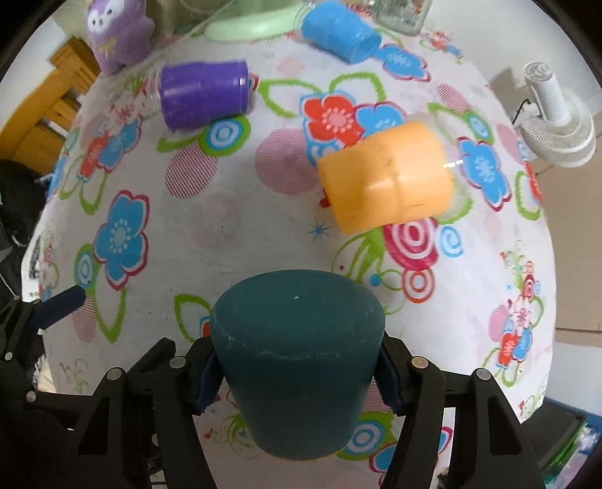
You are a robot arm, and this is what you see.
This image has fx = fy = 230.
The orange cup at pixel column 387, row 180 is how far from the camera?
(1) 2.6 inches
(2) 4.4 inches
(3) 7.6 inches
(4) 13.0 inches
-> 2
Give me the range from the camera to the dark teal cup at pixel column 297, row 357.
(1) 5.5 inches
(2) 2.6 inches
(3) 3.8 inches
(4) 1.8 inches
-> 2
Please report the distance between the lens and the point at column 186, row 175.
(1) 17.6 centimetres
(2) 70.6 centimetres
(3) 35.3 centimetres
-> 1
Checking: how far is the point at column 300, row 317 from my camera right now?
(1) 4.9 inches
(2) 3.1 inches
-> 2
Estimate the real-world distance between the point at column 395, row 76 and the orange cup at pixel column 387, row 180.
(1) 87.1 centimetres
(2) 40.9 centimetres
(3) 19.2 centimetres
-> 3
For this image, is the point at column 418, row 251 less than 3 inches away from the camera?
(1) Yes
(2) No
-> 2
